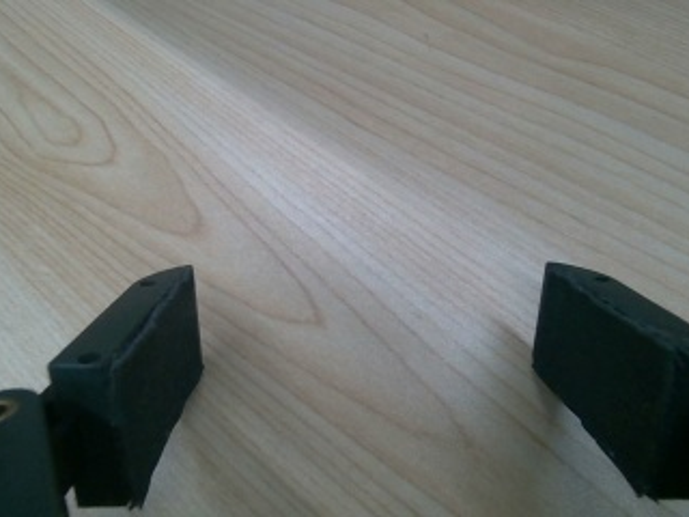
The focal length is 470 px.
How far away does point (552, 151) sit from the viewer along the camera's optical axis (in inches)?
5.38

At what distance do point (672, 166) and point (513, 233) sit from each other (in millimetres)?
55

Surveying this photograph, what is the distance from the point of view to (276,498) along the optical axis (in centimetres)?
9.1

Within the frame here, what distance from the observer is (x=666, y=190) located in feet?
0.431

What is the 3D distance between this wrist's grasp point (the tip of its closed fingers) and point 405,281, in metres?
0.010

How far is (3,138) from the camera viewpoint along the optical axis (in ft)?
0.437

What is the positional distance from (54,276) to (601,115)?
0.160 m

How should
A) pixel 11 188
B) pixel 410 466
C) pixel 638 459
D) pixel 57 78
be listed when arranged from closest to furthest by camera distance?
pixel 638 459 → pixel 410 466 → pixel 11 188 → pixel 57 78

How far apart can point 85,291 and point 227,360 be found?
40 mm

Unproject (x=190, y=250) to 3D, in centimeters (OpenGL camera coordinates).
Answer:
(-3.9, 0.2, -11.7)

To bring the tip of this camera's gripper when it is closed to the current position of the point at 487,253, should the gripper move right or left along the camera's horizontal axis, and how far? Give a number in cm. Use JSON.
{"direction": "right", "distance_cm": 3.1}

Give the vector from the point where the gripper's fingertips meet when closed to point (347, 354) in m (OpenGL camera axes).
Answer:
(-0.004, -0.015, 0.007)

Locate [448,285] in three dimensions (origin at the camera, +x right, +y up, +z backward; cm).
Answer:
(2.5, -0.7, -11.4)

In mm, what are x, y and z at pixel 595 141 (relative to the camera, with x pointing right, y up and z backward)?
(73, 34, -139)

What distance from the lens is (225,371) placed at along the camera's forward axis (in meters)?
0.102

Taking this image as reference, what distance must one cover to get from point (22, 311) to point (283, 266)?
6.2cm

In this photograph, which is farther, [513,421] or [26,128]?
[26,128]

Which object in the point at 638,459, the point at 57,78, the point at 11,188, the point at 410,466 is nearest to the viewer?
the point at 638,459

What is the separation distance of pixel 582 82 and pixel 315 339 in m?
0.120

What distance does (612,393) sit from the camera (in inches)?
2.81

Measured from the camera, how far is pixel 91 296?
0.110 meters

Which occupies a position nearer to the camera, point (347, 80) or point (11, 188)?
point (11, 188)

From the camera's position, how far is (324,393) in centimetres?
10.1

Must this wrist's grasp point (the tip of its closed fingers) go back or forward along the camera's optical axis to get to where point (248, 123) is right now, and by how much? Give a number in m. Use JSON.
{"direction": "forward", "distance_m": 0.026}

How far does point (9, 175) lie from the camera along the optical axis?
12.7 centimetres

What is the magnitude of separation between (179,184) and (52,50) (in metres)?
0.077
